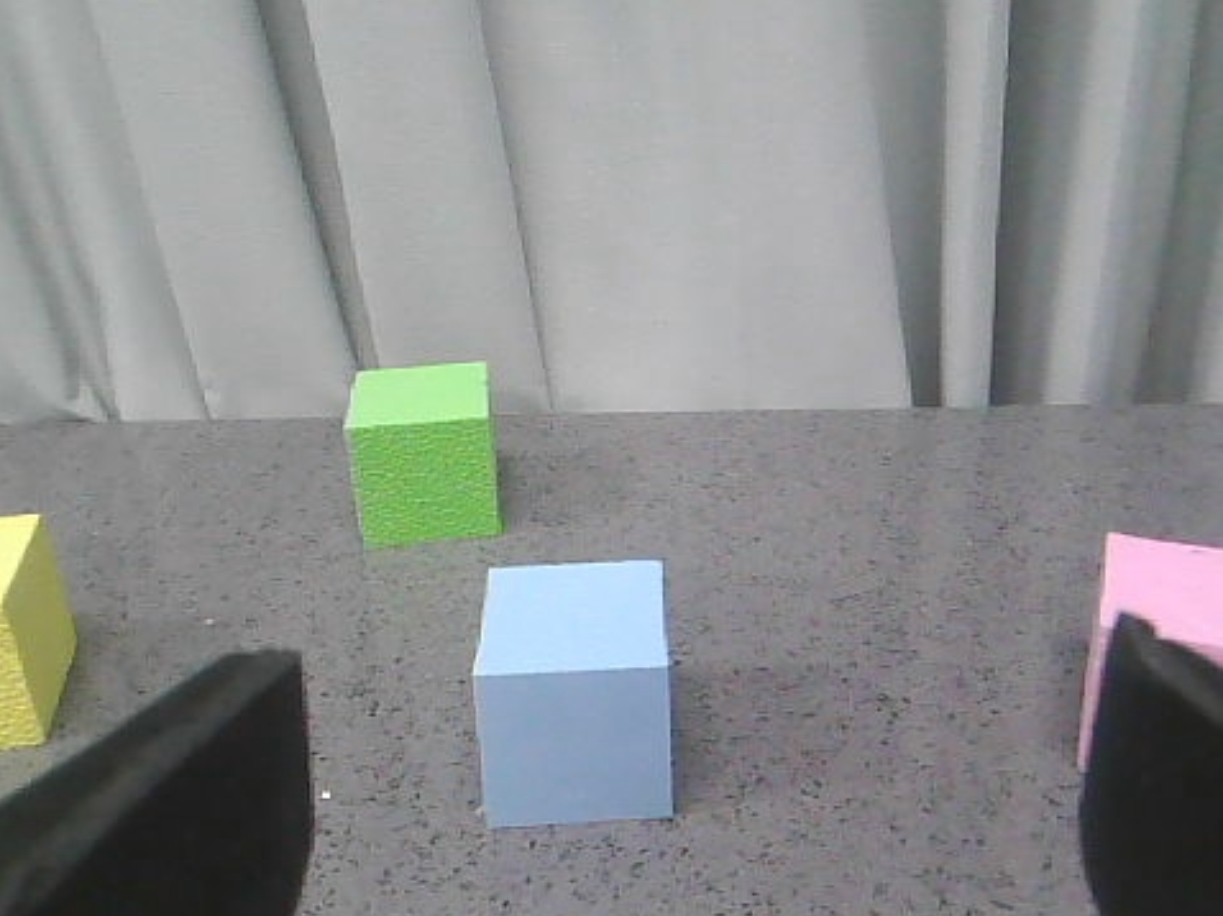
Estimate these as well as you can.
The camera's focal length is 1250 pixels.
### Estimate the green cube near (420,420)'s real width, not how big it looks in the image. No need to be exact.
about 6 cm

